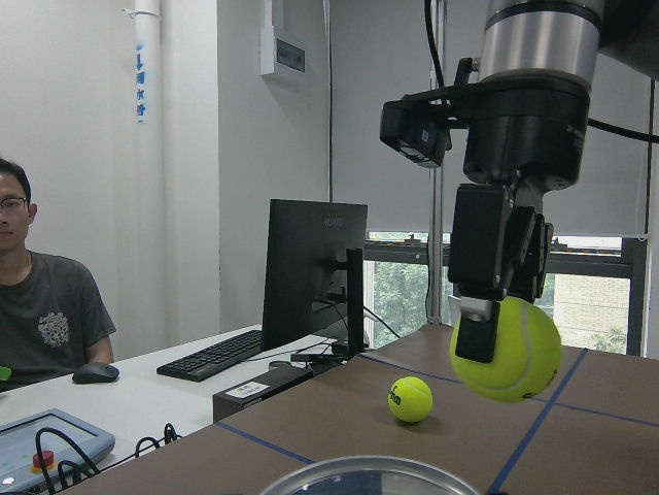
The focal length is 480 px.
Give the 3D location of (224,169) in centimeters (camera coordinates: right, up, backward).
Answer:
(-51.8, 39.6, -236.8)

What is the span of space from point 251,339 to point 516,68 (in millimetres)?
1326

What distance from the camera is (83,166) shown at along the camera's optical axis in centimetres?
233.2

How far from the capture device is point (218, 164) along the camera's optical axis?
2.333 m

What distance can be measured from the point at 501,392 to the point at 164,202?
2426 mm

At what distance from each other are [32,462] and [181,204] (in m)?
1.836

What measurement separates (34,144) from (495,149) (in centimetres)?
237.5

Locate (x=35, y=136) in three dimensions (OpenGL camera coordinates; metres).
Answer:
(-1.328, 0.510, -2.152)

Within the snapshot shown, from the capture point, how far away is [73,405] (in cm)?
102.8

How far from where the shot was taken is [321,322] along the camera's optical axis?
119.7cm

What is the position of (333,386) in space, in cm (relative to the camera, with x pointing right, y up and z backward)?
(0.7, -25.3, -88.5)

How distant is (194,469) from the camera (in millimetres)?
599

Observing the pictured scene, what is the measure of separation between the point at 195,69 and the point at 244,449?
7.028 ft

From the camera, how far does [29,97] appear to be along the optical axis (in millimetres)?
2125

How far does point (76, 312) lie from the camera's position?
1.439 m

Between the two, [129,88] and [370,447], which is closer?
[370,447]

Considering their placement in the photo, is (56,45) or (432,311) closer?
(432,311)

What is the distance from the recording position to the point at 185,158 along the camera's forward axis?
7.981 ft

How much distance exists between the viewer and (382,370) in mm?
971

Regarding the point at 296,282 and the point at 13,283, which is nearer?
the point at 296,282

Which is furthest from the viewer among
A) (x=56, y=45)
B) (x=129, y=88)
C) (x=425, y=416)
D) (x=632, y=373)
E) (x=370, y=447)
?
(x=129, y=88)

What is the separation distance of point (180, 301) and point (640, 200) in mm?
2264

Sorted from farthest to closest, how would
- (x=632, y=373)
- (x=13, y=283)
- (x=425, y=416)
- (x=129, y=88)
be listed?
(x=129, y=88) → (x=13, y=283) → (x=632, y=373) → (x=425, y=416)
